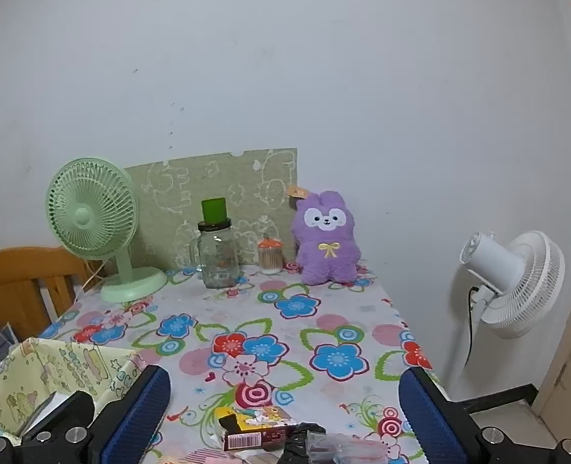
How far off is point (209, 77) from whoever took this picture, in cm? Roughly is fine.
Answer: 69 cm
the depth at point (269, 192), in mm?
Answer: 761 mm
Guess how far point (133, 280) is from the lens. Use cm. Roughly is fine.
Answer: 68 cm
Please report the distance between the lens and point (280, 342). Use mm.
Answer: 453 mm
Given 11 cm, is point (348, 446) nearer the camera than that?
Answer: Nope
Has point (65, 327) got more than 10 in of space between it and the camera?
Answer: Yep
